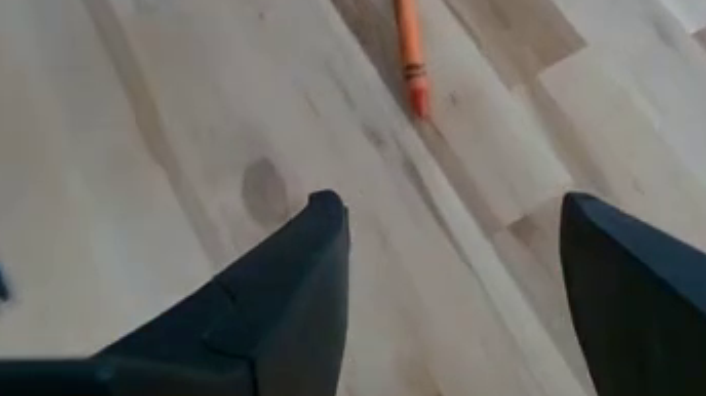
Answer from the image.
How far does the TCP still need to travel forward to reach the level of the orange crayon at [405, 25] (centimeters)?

Around 19.1cm.

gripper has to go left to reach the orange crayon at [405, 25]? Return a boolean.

True

